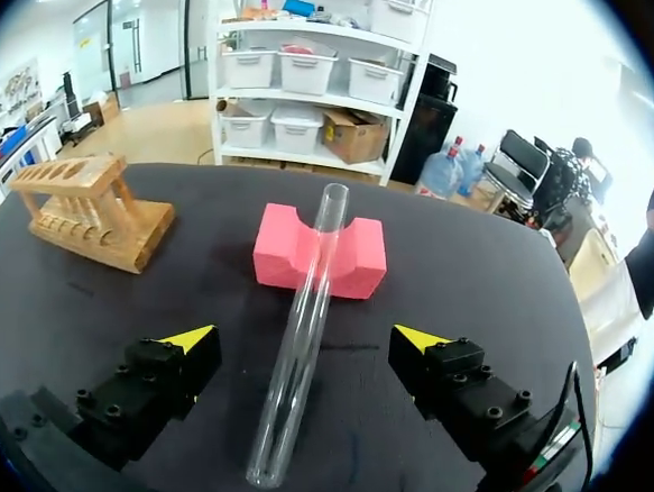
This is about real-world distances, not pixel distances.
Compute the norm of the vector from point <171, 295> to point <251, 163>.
Around 154.2 centimeters
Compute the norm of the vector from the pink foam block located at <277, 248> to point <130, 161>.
Around 226.5 centimeters
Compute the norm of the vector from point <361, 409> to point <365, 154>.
Around 150.7 centimeters
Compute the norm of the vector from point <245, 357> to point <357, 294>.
Around 8.5 centimeters
